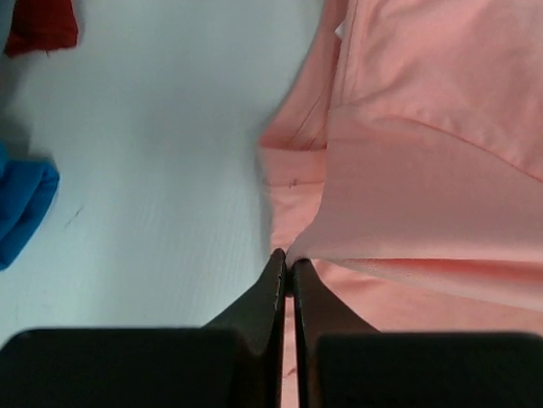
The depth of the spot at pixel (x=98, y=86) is 0.23 metres.
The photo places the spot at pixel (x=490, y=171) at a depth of 0.23 metres.
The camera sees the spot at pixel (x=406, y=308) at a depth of 0.25 metres.
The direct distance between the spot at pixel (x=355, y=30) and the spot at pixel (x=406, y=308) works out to 0.17 metres.
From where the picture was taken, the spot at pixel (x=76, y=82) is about 0.22 metres away.
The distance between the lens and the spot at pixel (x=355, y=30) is 0.22 metres.
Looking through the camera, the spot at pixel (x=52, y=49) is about 0.22 metres away.
